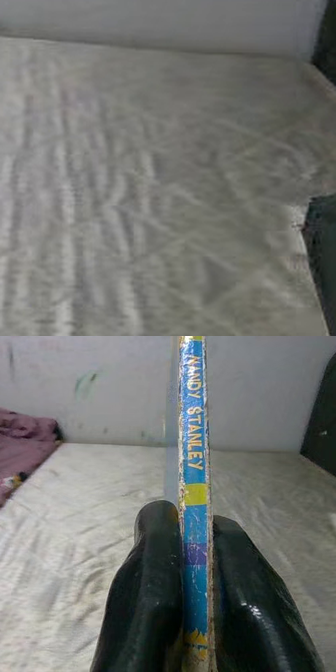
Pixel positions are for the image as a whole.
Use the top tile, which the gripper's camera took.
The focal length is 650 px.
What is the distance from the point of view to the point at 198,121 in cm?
117.9

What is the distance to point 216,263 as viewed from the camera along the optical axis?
82.1 cm

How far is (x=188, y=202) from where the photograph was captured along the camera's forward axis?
933 mm

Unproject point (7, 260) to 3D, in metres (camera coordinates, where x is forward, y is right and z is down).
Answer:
(0.734, -0.186, 0.107)

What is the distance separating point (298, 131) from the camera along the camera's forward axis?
121.5 centimetres

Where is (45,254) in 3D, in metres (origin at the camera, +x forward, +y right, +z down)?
(0.762, -0.146, 0.102)

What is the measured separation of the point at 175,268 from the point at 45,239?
161mm

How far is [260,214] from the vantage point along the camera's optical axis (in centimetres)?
94.1

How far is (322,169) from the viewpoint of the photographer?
1101 millimetres

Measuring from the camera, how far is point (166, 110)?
1198mm

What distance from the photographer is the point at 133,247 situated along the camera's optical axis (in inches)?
31.86

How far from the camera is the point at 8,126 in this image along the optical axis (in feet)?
3.383

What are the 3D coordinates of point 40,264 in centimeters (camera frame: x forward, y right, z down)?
(74.2, -14.8, 11.3)

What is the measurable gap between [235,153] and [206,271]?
337 millimetres
